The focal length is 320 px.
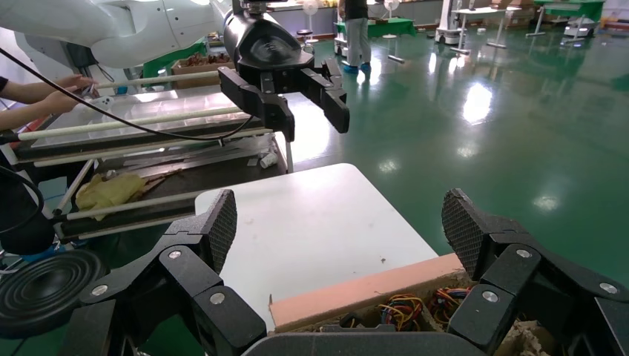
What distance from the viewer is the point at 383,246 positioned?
33.44 inches

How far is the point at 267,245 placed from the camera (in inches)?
34.17

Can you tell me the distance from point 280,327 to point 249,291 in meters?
0.376

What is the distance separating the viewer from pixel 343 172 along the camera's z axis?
3.839 ft

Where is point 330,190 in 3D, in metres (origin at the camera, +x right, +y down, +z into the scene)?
(0.043, 0.032, 1.078)

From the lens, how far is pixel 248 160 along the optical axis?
1.832 m

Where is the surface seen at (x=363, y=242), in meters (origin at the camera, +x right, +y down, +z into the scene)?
(0.122, 0.163, 0.867)

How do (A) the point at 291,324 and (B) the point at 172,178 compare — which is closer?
(A) the point at 291,324

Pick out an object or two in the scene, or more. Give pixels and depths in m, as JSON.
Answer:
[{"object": "white table", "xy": [311, 222], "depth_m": 0.943}]

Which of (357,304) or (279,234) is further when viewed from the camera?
(279,234)

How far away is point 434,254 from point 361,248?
0.184m

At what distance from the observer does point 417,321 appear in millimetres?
412

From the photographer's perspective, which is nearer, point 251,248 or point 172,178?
point 251,248

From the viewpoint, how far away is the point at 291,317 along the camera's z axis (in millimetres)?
406

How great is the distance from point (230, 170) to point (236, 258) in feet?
3.231

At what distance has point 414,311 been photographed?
0.405m

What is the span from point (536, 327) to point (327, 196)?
0.716 meters

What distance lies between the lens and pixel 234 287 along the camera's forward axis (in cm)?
75.0
